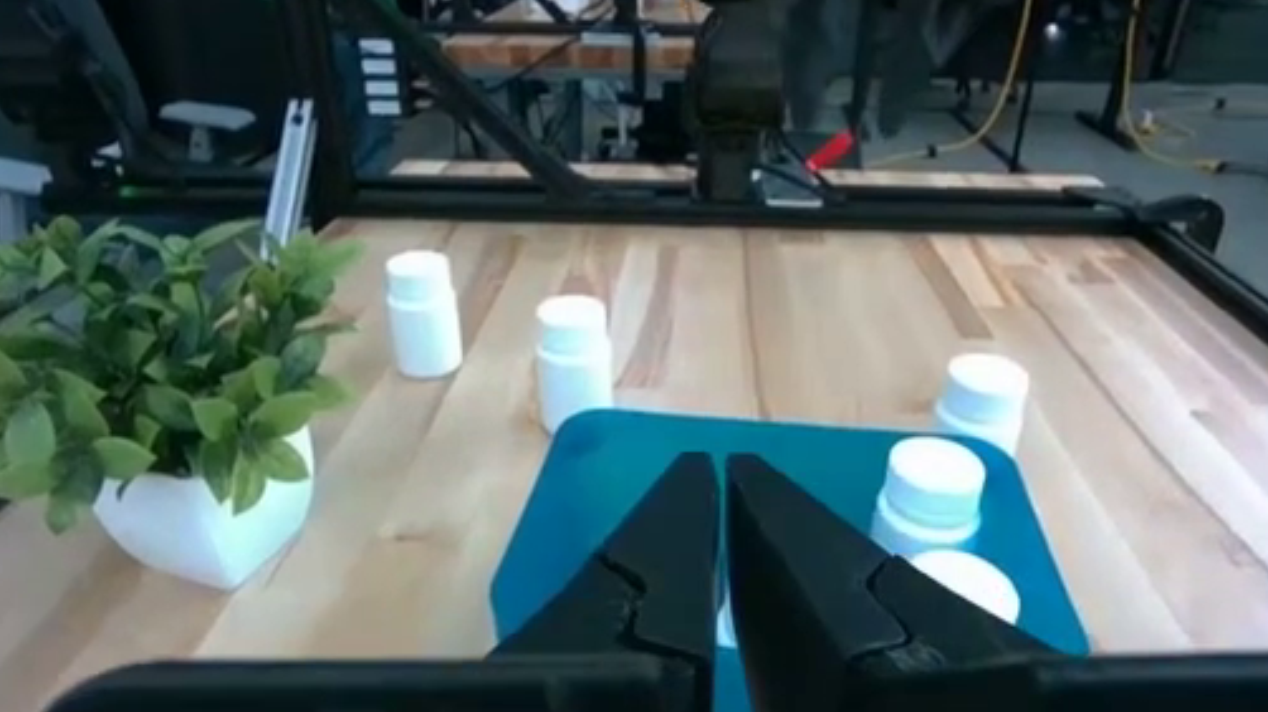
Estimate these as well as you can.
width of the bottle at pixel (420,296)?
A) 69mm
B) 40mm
B) 40mm
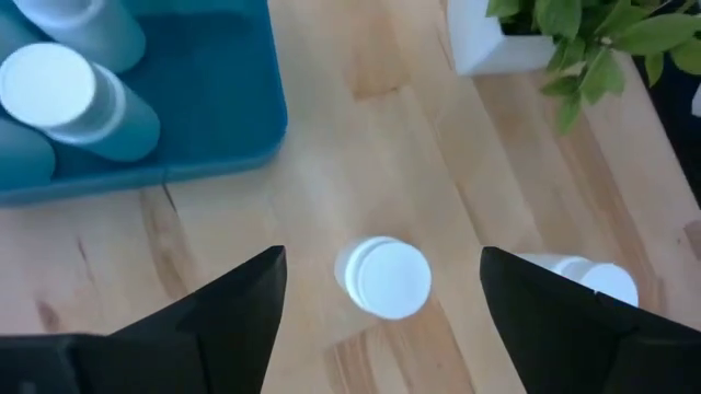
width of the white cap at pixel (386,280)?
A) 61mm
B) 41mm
B) 41mm
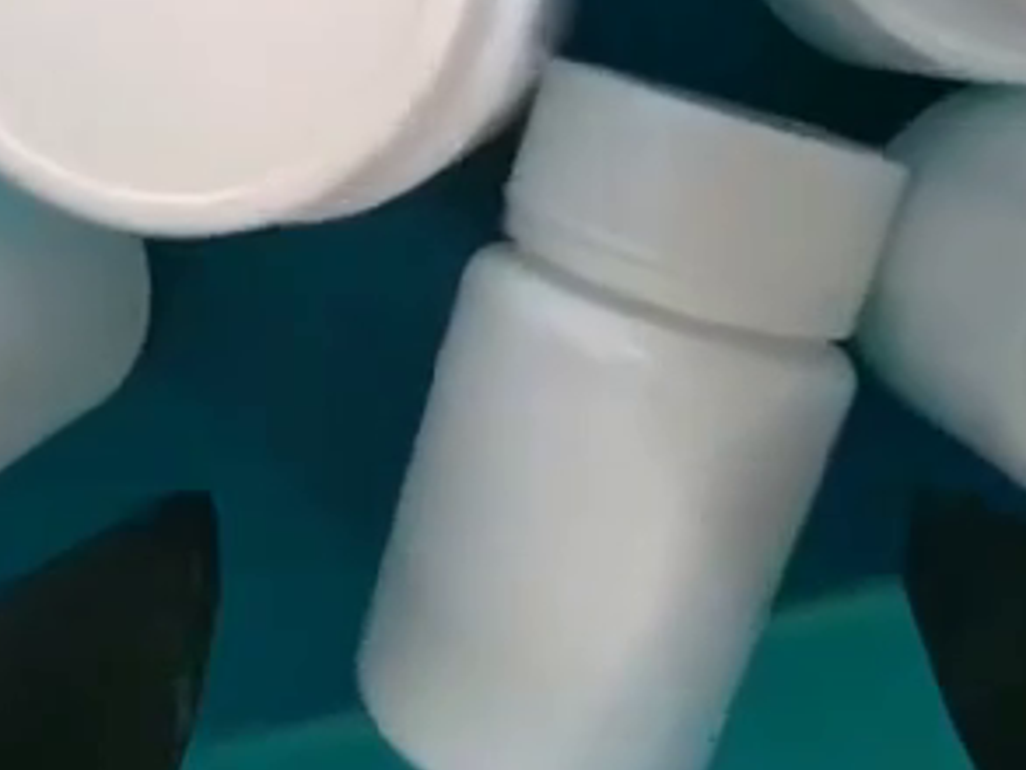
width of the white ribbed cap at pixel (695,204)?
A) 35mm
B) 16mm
B) 16mm
